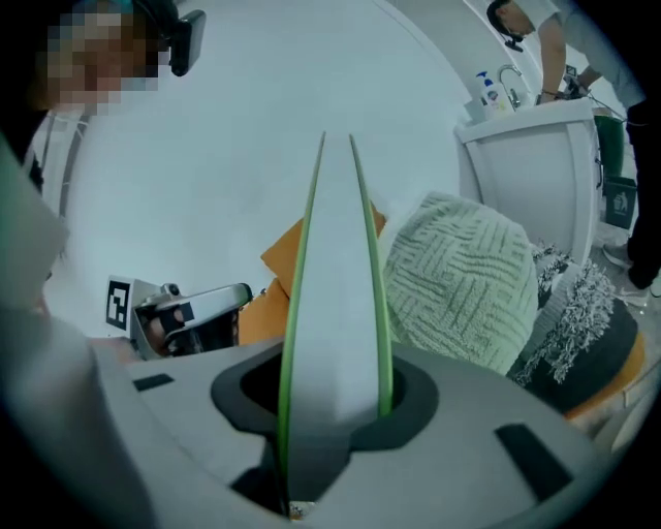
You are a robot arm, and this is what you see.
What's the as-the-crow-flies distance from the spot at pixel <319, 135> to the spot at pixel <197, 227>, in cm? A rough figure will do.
58 cm.

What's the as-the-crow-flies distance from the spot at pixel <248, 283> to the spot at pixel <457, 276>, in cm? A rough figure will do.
68 cm.

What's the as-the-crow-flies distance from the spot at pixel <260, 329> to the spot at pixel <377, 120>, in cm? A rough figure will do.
80 cm.

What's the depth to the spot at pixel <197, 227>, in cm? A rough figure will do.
52 cm.

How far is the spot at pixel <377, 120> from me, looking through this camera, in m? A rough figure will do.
0.43 m.

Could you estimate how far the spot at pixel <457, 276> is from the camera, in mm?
192 mm.

